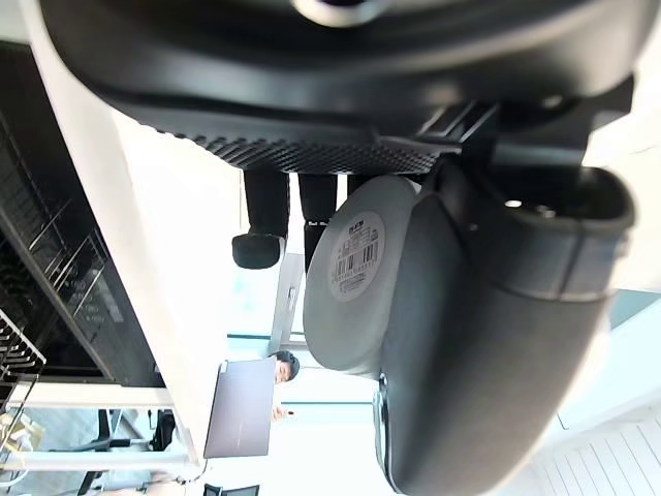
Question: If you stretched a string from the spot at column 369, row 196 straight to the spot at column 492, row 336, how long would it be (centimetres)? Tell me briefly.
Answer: Estimated: 6.9 cm.

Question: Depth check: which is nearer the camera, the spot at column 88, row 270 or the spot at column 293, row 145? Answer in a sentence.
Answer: The spot at column 293, row 145 is closest.

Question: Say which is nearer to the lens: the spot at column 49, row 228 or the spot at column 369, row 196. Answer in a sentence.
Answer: The spot at column 369, row 196 is nearer the lens.

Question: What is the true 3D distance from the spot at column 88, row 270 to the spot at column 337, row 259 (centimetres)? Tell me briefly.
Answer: Close to 39.9 cm.

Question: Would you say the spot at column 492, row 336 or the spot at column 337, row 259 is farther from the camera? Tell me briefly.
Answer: Probably the spot at column 337, row 259.

